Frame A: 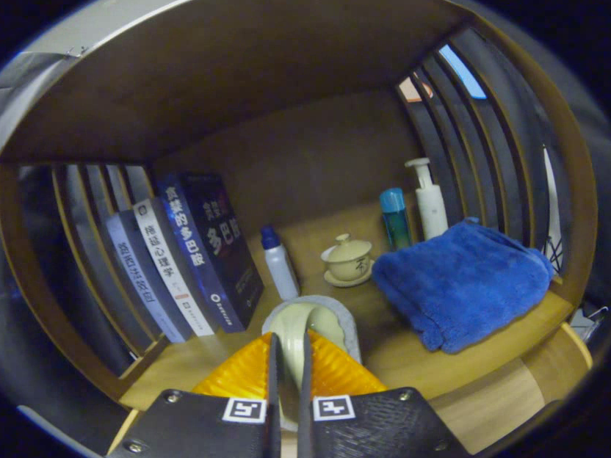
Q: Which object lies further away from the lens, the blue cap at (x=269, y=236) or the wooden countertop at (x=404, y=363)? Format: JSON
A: {"estimate": "blue cap"}
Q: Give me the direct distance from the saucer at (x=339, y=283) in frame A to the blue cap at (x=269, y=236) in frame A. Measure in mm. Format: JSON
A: {"estimate_mm": 139}
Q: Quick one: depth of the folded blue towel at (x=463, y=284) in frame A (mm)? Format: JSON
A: {"estimate_mm": 189}
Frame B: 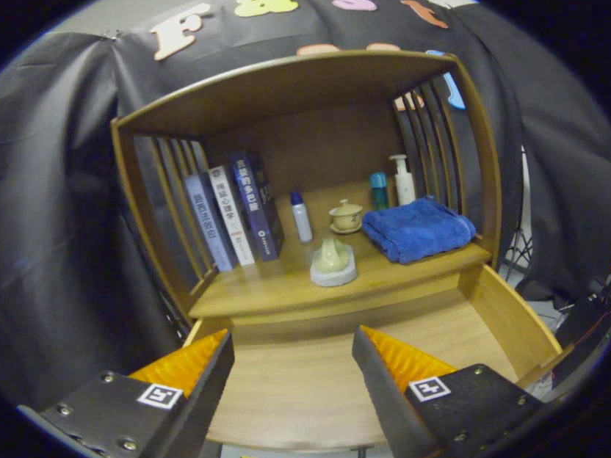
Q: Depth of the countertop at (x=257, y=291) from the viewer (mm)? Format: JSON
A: {"estimate_mm": 396}
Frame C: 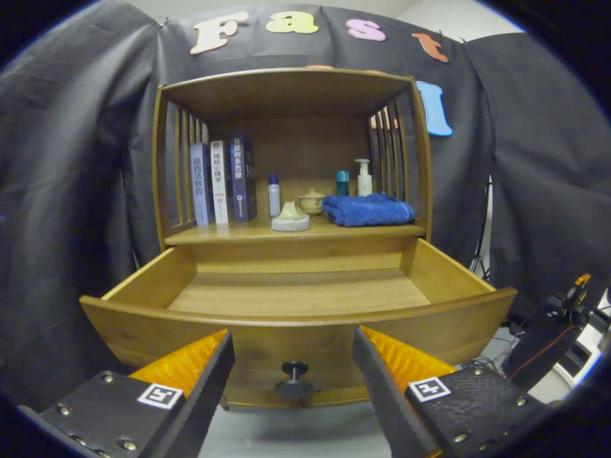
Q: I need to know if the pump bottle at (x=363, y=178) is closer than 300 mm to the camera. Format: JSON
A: {"estimate": false}
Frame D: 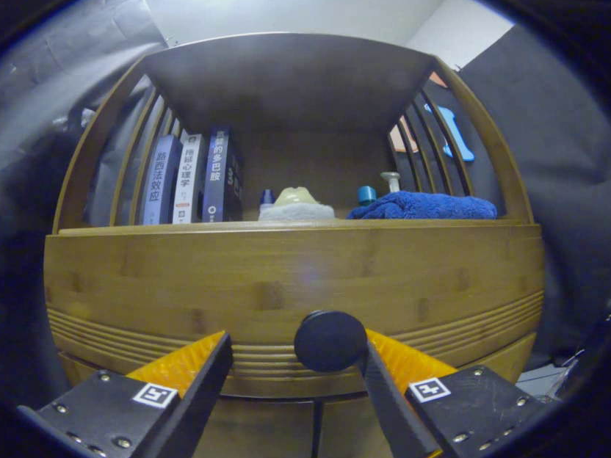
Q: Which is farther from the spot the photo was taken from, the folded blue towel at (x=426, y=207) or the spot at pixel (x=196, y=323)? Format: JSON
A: {"estimate": "folded blue towel at (x=426, y=207)"}
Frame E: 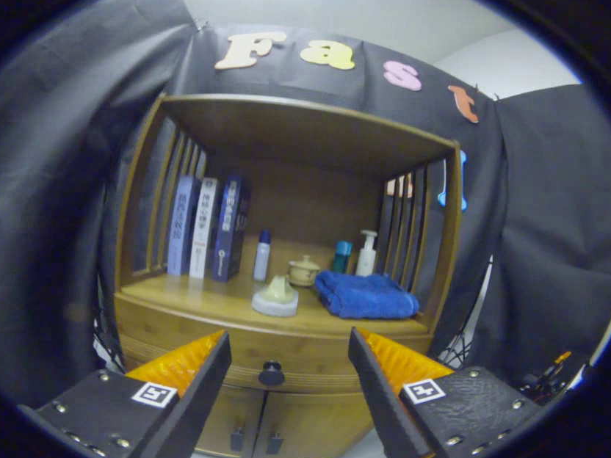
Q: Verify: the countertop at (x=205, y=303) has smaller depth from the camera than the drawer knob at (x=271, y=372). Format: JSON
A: {"estimate": false}
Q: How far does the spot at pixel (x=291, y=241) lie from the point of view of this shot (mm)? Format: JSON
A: {"estimate_mm": 677}
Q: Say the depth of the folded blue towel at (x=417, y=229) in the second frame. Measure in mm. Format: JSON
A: {"estimate_mm": 389}
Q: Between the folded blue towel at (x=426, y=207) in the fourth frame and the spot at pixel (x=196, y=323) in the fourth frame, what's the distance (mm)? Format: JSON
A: {"estimate_mm": 247}
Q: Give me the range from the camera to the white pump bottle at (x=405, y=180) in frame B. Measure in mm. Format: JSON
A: {"estimate_mm": 553}
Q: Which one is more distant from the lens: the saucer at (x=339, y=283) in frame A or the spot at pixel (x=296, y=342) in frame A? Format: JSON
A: {"estimate": "saucer at (x=339, y=283) in frame A"}
